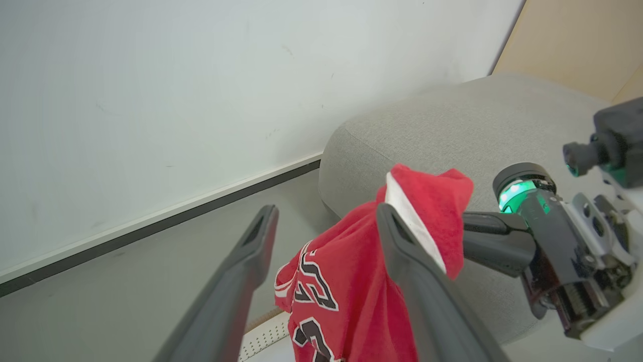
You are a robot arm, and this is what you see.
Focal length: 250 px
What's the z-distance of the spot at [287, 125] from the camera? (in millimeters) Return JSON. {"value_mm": 775}
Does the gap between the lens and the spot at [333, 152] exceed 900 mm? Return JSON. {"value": false}
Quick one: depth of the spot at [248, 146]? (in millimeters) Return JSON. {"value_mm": 731}
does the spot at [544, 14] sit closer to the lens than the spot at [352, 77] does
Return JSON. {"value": false}
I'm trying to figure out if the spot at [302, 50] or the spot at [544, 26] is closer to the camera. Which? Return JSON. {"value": "spot at [302, 50]"}
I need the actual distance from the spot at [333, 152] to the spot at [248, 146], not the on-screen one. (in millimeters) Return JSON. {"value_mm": 281}
